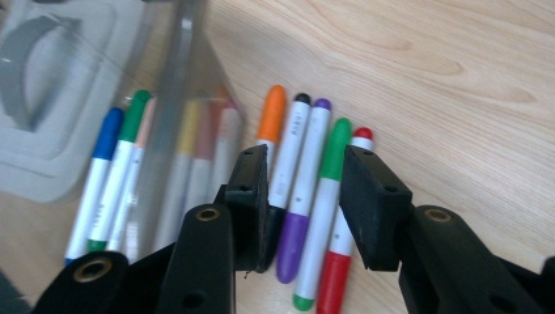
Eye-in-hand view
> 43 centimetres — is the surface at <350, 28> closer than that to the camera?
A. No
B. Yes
B. Yes
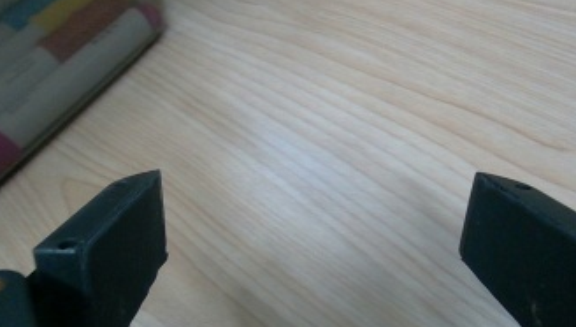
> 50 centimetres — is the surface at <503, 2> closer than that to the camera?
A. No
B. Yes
B. Yes
